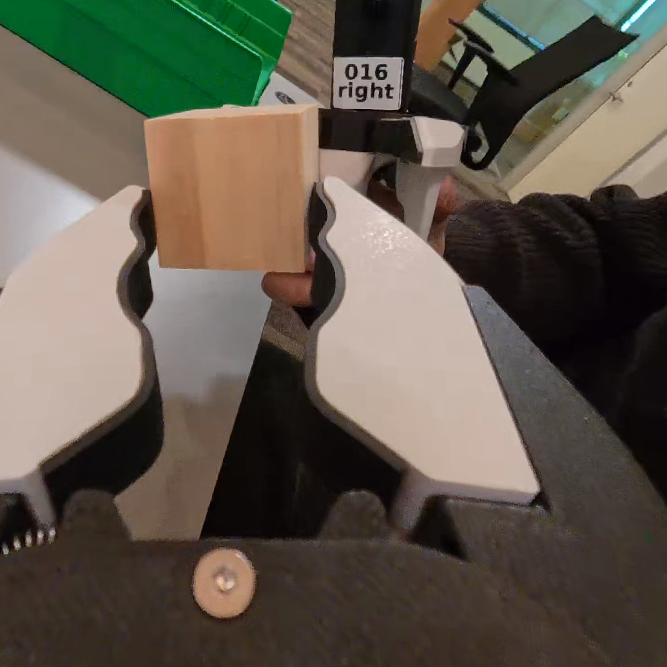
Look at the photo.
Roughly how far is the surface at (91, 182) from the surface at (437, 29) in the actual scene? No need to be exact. 285 centimeters
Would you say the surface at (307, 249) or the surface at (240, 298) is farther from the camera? The surface at (240, 298)
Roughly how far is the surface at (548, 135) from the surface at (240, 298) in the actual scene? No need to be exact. 399 centimeters
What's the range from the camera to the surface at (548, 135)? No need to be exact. 376 centimeters
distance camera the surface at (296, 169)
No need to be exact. 12 centimeters
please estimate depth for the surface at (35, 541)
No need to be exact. 7 centimeters
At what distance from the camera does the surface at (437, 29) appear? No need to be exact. 263 centimeters
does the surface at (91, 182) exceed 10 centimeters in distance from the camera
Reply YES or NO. YES
